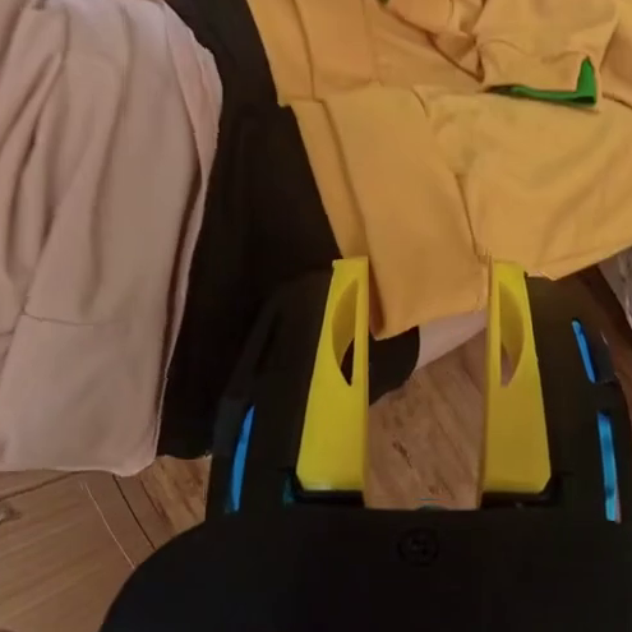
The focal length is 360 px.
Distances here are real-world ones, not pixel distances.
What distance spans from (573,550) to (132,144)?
0.247 m

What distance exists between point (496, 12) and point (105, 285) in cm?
39.7

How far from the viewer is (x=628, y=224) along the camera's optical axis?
0.620ft

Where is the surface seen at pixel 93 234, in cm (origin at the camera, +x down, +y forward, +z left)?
(-3.9, 17.7, 12.3)

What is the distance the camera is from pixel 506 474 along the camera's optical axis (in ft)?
0.188

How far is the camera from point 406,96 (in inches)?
8.12

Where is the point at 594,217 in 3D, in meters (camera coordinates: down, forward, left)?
(-0.065, 0.189, -0.191)

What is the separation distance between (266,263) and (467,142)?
148 millimetres

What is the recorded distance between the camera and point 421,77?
0.272 m

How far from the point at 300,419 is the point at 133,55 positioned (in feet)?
0.798

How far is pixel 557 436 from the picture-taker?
59mm

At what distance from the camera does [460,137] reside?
7.59 inches

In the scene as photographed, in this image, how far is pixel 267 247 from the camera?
8.57 inches

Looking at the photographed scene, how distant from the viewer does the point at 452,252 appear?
192 millimetres

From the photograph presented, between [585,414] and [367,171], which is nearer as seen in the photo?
[585,414]

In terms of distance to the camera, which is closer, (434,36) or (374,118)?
(374,118)

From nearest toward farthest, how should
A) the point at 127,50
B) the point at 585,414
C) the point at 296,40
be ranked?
the point at 585,414
the point at 127,50
the point at 296,40

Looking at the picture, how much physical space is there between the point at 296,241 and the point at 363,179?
5.4 centimetres

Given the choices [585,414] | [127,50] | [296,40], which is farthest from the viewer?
[296,40]

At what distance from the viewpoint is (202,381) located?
0.239m

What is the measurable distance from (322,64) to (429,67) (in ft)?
0.369

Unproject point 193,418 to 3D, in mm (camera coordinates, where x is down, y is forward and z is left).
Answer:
(73, 252, 90)

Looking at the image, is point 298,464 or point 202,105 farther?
point 202,105
